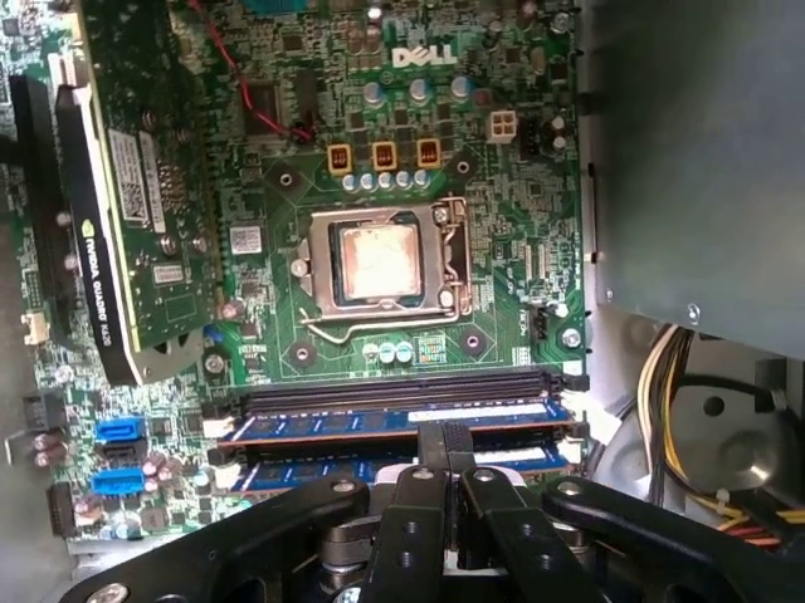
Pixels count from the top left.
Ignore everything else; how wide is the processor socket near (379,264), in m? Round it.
0.05 metres

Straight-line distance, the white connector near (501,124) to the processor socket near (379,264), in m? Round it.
0.07 metres

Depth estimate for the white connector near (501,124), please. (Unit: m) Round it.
0.20 metres

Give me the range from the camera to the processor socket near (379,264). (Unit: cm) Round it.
21 centimetres

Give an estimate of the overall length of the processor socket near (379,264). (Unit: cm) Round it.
7 centimetres

